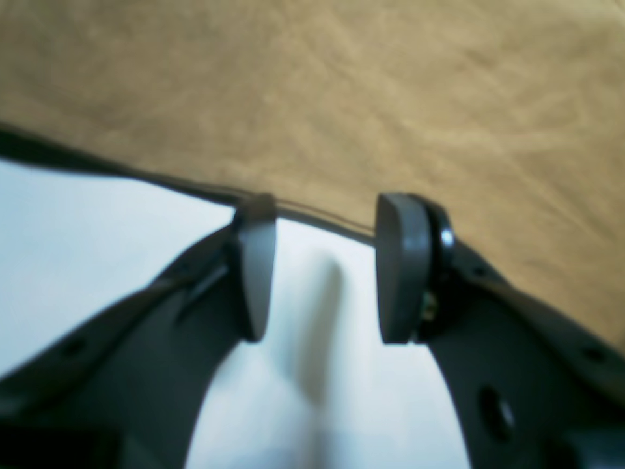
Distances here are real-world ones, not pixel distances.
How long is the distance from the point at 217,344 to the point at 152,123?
8.0cm

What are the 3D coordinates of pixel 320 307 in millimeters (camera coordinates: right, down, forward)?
(3, 29, 141)

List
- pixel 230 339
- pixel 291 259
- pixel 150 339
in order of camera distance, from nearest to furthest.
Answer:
pixel 150 339
pixel 230 339
pixel 291 259

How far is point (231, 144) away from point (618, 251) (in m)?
0.21

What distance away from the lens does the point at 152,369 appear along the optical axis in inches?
2.64

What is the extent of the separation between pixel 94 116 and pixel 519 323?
13.5cm

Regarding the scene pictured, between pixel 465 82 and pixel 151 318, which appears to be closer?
pixel 151 318

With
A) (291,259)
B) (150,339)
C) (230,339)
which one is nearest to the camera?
(150,339)

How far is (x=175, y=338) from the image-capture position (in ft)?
0.24

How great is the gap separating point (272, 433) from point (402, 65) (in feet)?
0.52

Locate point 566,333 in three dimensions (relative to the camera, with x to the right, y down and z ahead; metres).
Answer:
(0.045, 0.018, 0.061)

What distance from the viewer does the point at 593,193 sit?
18.4 cm

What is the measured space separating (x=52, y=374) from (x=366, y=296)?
0.11 meters

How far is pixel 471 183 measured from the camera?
16.3cm

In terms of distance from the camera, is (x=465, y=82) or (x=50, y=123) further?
(x=465, y=82)

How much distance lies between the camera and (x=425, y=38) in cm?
15.5

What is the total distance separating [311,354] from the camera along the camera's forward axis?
0.14 metres

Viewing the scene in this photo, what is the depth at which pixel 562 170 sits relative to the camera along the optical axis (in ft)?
0.58

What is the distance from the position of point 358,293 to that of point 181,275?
8.2 centimetres

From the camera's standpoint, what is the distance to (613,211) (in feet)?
0.62

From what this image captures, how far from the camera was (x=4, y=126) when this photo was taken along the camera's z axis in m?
0.11

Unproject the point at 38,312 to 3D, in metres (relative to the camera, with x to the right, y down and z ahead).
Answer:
(-0.087, 0.025, 0.116)

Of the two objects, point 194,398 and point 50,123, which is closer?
point 194,398
